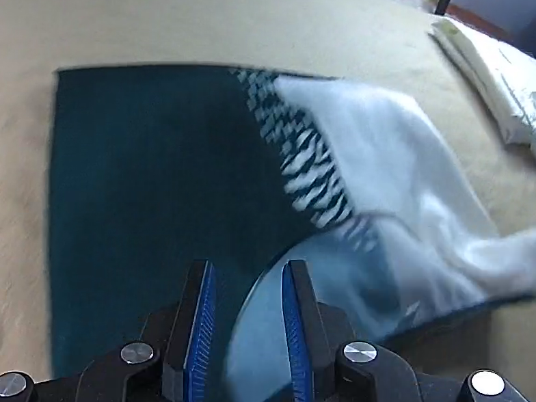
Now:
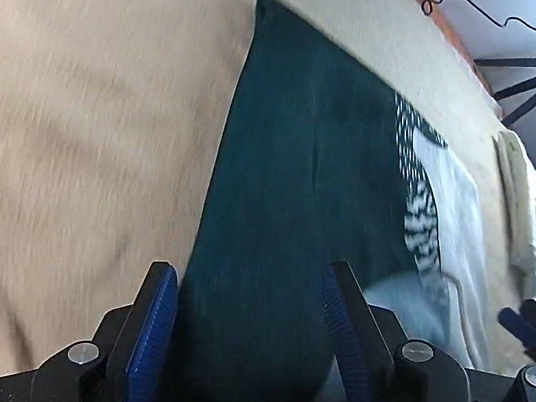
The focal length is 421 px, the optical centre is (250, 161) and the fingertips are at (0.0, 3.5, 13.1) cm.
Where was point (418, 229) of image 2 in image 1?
[307, 185]
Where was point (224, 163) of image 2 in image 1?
[58, 232]
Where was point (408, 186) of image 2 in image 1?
[282, 147]
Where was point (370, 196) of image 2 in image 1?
[231, 182]
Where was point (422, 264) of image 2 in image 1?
[324, 220]
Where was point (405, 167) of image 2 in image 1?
[270, 131]
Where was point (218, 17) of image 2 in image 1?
[25, 114]
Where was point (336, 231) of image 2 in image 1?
[198, 238]
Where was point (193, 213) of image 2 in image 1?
[44, 284]
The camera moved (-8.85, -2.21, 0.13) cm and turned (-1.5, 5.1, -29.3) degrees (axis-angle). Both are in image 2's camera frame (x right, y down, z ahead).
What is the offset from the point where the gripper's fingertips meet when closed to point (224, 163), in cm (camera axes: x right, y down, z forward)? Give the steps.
Same point in image 1: (58, 232)
Lens distortion: too large to triangulate
Depth by eye ~ 15.6 cm
Right of the camera = (x - centre x) * depth / focal length = (224 - 250) * 15.6 / 421 = -1.0 cm
Down from the camera = (y - centre y) * depth / focal length = (163 - 161) * 15.6 / 421 = 0.1 cm
From the fingertips = (right, down, depth) - fingertips = (-1.0, 0.1, 15.6) - (0.0, 3.5, 13.1) = (-1.0, -3.4, 2.5) cm
Between the fingers? no
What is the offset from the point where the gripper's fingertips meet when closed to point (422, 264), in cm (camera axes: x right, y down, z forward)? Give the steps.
Same point in image 1: (324, 220)
Lens distortion: too large to triangulate
Depth by eye ~ 20.5 cm
Right of the camera ~ 9.1 cm
Down from the camera ~ 5.5 cm
From the fingertips = (right, down, depth) - fingertips = (9.1, 5.5, 20.5) - (0.0, 3.5, 13.1) = (9.1, 2.0, 7.4) cm
Between the fingers? no
